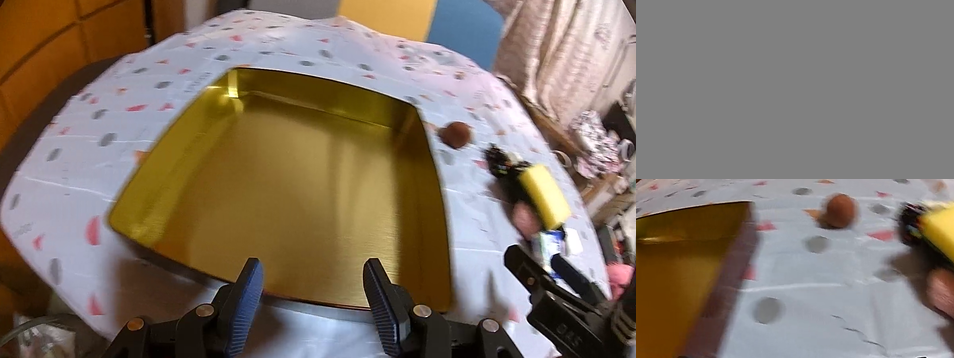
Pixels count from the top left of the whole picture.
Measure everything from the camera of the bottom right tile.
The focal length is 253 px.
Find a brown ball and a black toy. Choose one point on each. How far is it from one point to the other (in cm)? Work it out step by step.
Brown ball: pixel (841, 211), depth: about 31.2 cm
Black toy: pixel (910, 223), depth: about 29.9 cm
Gap in the image plane: about 9.2 cm
Depth gap = 31.2 - 29.9 = 1.3 cm
Straight-line distance = sqrt(gap in the image plane^2 + depth gap^2) = sqrt(9.2^2 + 1.3^2) = 9.3 cm
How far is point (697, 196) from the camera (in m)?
0.477
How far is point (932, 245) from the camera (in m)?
0.231
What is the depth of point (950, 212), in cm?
21.3
